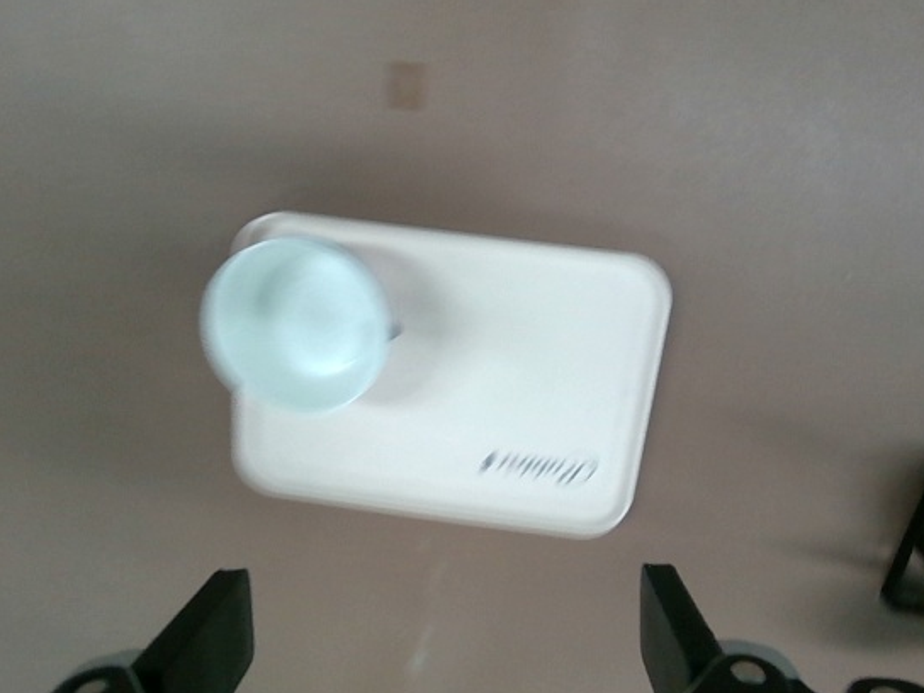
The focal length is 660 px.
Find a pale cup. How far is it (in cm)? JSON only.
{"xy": [296, 323], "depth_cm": 46.9}
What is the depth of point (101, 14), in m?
0.44
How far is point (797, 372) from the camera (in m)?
0.47
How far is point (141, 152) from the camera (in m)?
0.46
